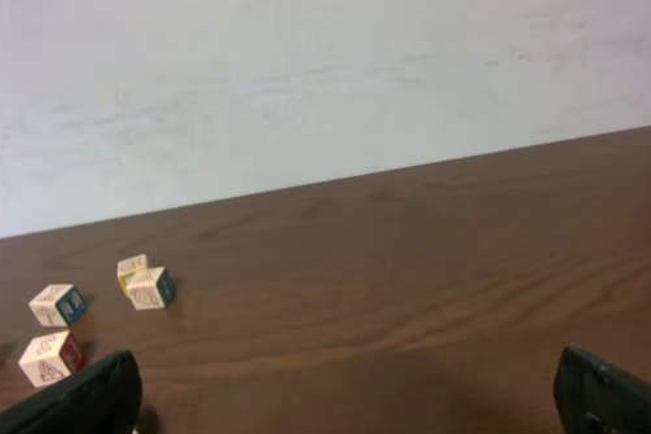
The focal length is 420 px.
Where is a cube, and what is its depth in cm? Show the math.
Location: (152, 289)
Edge pixels: (129, 295), (173, 282)
Size in pixels = sqrt((173 - 129)^2 + (295 - 282)^2) = 46 px
Physical size: about 4.2 cm
Depth = focal length * physical size / size in pixels = 420 * 4.2 / 46 = 38.3 cm
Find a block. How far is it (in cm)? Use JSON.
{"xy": [51, 362], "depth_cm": 32.4}
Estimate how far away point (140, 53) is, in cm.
50.6
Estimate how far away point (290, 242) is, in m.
0.483
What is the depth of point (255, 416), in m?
0.289
